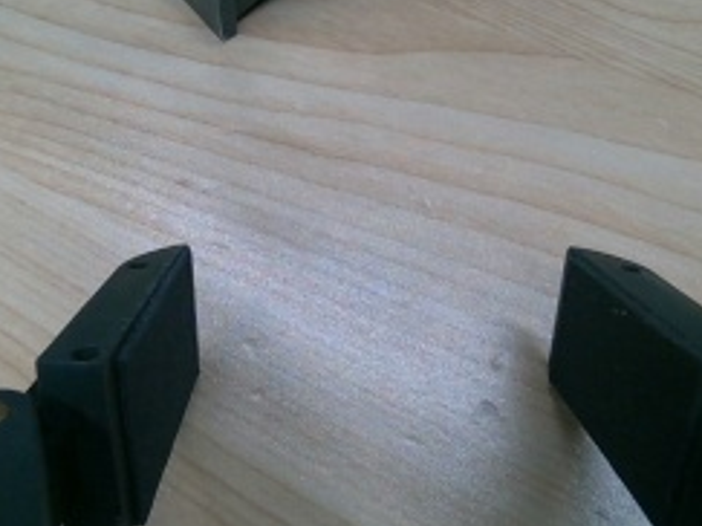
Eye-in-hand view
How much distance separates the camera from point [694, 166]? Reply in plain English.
Approximately 13.0 centimetres.
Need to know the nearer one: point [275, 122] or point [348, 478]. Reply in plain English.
Should be point [348, 478].
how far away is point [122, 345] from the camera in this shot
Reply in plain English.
I'd estimate 6.6 centimetres.
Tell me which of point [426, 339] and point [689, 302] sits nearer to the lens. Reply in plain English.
Pretty sure it's point [689, 302].
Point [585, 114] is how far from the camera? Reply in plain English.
It's roughly 13.7 centimetres from the lens.
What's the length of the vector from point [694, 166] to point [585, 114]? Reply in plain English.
Approximately 2.4 centimetres.
